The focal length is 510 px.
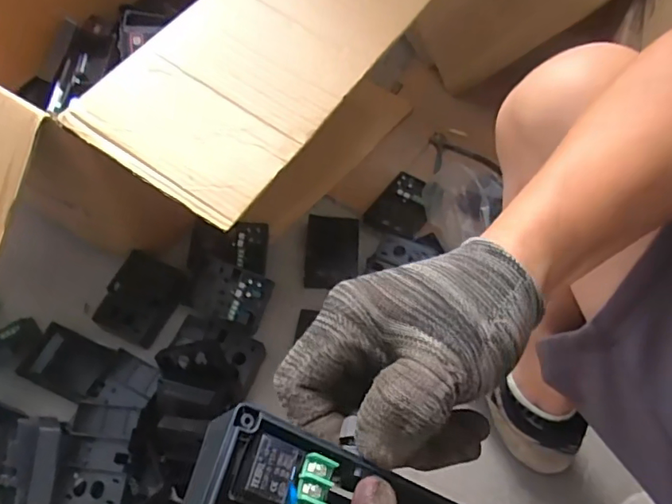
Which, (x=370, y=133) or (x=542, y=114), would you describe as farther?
(x=370, y=133)

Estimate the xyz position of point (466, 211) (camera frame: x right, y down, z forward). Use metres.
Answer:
(0.215, -0.066, 0.847)

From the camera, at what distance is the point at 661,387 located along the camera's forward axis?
1.277 feet

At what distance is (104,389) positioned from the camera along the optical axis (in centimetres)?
69.9

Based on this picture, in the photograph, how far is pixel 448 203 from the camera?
85.2 centimetres

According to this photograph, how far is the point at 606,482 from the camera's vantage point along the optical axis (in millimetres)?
685

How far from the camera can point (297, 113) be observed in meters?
0.569

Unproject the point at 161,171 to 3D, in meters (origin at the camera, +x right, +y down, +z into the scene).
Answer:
(-0.178, -0.082, 0.520)

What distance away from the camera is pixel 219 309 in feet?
2.566

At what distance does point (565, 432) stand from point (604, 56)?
43.8 cm

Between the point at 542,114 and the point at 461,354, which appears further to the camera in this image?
the point at 542,114

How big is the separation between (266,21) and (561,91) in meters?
0.382

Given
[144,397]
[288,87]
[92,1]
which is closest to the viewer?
[288,87]

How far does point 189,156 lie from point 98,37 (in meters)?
0.580

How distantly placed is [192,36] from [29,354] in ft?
1.664

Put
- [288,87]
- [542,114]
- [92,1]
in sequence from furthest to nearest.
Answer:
[92,1], [288,87], [542,114]

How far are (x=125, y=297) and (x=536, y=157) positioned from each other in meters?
0.616

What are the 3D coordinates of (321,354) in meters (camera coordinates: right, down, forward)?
(-0.006, 0.045, 0.228)

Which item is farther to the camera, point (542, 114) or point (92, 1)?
point (92, 1)

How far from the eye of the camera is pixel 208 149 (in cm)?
54.0

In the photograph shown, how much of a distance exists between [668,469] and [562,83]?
306 mm

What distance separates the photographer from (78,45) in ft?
3.051

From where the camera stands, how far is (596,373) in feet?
1.432
